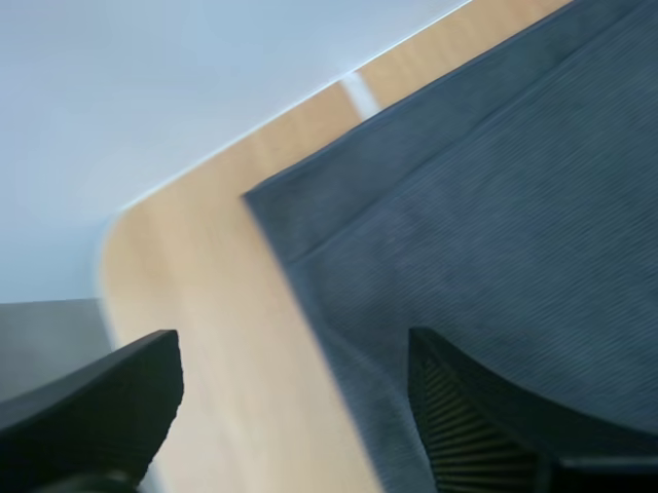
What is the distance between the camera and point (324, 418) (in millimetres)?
227

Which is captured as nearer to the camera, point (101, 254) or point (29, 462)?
point (29, 462)

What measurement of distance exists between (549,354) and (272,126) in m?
0.202

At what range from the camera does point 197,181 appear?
0.265 metres

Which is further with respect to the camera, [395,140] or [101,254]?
[101,254]

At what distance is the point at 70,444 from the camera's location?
0.069 m

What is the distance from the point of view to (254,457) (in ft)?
0.776

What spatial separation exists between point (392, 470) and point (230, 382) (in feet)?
0.350

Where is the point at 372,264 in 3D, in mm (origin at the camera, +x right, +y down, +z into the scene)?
(20, 11, 223)

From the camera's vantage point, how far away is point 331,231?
0.231 meters

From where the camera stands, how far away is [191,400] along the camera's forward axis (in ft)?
0.824

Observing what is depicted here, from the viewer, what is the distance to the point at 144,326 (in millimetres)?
266

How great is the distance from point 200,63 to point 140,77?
2.8cm

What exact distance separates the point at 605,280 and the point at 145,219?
276mm

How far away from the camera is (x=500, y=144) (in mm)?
211

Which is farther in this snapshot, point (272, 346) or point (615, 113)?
point (272, 346)

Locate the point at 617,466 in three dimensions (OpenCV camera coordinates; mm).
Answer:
(34, 27, 47)

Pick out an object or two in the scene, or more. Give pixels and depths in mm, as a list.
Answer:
- dark grey terry towel (494, 236): 207 mm
